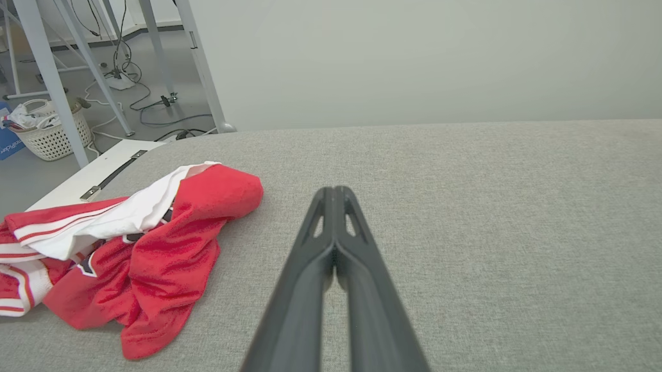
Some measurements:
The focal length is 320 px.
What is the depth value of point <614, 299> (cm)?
Approximately 22.5 centimeters

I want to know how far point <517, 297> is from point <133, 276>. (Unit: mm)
Approximately 281 millimeters

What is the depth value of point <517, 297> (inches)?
Approximately 9.1 inches

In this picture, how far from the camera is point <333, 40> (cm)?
Approximately 59.5 centimeters

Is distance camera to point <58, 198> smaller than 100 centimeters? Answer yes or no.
Yes

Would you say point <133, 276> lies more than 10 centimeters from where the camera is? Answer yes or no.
Yes

